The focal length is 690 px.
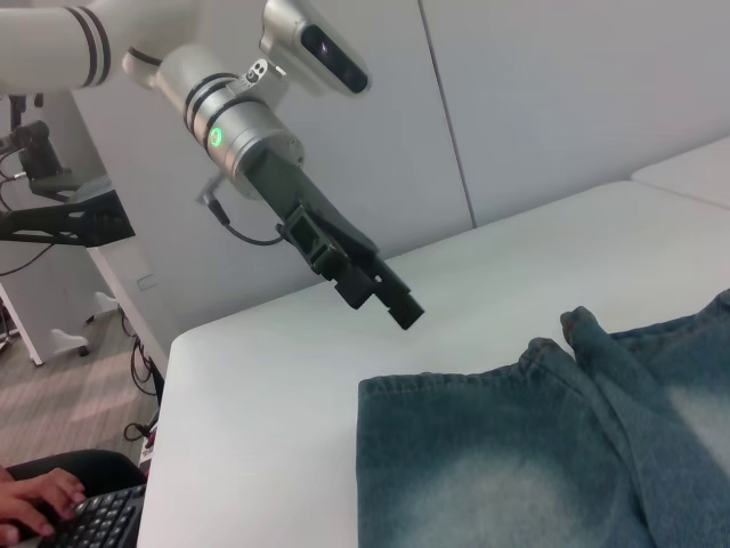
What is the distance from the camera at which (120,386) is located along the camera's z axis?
8.624 ft

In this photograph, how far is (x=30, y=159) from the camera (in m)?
2.007

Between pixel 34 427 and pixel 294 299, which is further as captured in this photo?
pixel 34 427

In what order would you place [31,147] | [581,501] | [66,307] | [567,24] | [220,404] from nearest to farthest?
[581,501] < [220,404] < [567,24] < [31,147] < [66,307]

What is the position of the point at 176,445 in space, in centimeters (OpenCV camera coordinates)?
(-16.4, 14.2, 58.0)

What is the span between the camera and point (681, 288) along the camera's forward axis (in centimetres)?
56.6

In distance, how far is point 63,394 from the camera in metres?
2.731

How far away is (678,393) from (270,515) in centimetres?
27.2

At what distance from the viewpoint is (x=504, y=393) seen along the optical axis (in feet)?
1.584

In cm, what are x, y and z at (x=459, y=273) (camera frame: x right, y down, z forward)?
(9.3, -0.2, 74.3)

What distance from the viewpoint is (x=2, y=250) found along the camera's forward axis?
292.0 centimetres

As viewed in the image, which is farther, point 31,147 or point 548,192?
point 31,147

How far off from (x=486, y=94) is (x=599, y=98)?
0.145 meters

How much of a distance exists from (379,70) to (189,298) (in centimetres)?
35.4

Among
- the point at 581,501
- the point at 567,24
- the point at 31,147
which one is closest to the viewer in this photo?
the point at 581,501

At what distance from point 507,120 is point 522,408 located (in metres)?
0.476

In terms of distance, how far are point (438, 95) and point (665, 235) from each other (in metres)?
0.307

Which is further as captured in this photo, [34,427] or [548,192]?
[34,427]

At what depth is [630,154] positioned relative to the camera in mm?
887

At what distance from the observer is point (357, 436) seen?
485 millimetres

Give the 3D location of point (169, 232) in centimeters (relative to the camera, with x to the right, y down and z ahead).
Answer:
(-23.9, -5.1, 81.4)

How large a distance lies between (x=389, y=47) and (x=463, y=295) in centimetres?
30.7

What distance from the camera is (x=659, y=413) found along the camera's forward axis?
1.327 feet
